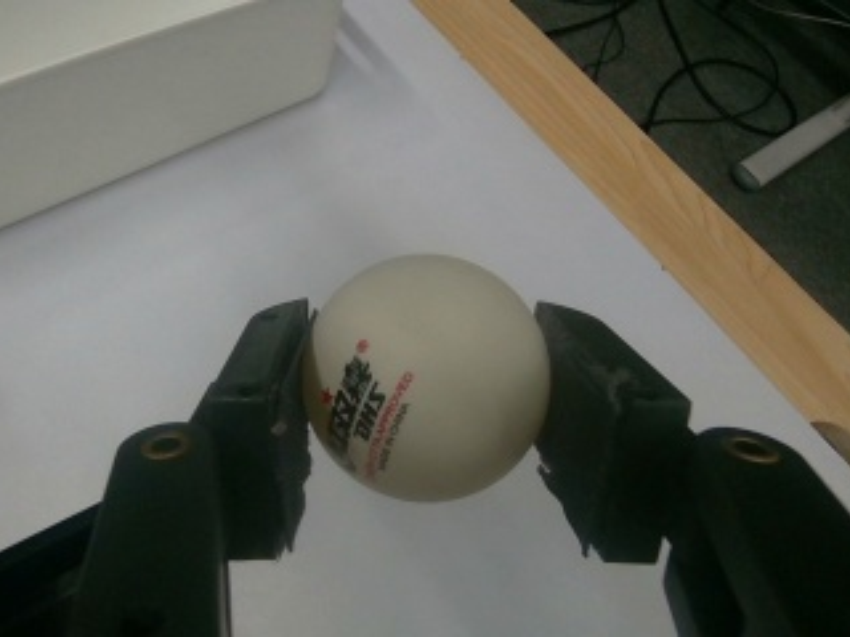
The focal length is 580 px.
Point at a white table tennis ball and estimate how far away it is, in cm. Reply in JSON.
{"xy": [423, 370], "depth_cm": 8.1}
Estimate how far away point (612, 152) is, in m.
0.424
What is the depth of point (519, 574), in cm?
28.0
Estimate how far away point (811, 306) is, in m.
0.397
